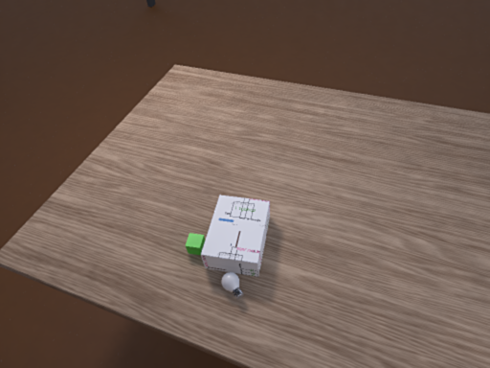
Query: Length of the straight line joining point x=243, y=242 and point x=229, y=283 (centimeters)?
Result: 8.5 cm
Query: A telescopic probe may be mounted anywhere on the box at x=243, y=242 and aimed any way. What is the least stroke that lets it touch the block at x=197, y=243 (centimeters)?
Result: 1.5 cm
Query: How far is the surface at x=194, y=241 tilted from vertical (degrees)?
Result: 90 degrees
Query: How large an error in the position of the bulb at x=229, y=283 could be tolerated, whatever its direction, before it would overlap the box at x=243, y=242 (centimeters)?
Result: 1.0 cm
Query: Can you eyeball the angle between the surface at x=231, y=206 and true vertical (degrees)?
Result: 90 degrees
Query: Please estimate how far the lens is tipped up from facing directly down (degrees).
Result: 41 degrees
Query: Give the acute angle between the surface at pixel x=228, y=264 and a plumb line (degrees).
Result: 0 degrees
